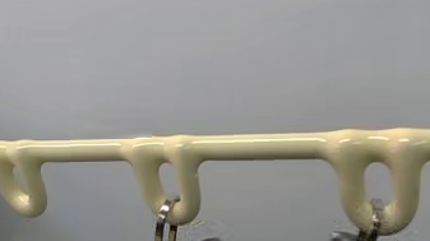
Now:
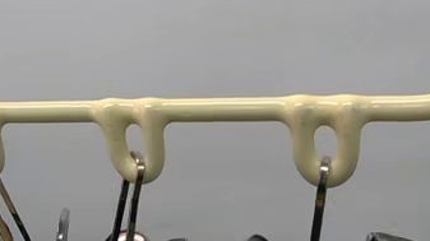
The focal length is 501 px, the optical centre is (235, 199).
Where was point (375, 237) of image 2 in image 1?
on the gripper
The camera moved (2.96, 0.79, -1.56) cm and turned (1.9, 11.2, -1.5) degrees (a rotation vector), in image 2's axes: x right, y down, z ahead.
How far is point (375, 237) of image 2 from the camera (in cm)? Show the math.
Same point in image 1: it moves with the camera, so can't triangulate
Depth by eye ≈ 10.4 cm
